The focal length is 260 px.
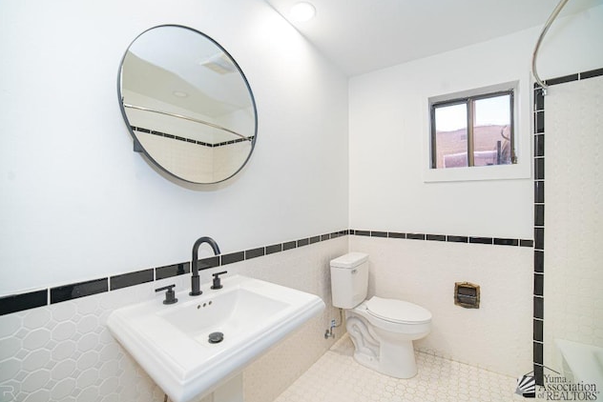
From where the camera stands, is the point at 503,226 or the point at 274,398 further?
the point at 503,226

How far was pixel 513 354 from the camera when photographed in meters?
1.85

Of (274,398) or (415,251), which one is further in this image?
(415,251)

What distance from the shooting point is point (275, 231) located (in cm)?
161

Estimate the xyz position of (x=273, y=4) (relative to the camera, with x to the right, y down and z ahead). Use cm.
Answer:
(-17, -119, 158)

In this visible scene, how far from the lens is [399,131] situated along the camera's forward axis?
2.26 m

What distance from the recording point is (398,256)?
7.42 feet

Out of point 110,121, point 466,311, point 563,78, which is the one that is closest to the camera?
point 110,121

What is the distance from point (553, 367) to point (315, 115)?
2304 millimetres

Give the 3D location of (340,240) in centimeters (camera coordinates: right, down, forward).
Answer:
(34, 35, 233)

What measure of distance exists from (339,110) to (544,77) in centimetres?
140

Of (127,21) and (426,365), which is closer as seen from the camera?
(127,21)

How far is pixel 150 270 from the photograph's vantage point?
3.36ft

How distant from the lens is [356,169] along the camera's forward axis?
8.10 ft

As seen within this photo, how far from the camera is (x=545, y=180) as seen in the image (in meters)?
1.73

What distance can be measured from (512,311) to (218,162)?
2.19 meters

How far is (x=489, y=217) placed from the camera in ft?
6.35

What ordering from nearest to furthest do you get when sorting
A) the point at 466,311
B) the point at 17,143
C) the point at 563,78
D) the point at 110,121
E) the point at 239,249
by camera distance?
the point at 17,143 → the point at 110,121 → the point at 239,249 → the point at 563,78 → the point at 466,311

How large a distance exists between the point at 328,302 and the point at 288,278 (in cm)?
60

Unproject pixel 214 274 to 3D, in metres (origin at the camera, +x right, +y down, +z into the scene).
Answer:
(-0.39, 0.33, 1.18)

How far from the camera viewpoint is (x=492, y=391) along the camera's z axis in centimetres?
171

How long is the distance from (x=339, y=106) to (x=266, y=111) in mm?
998

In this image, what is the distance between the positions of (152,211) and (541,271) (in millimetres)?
2316
